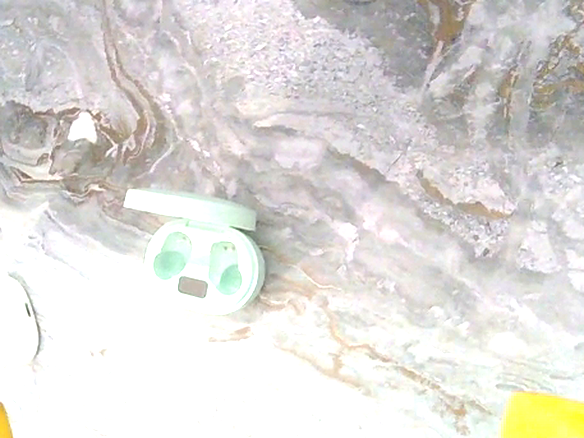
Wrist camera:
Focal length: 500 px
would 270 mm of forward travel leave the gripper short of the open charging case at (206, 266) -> No.
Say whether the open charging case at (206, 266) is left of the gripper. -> Yes.
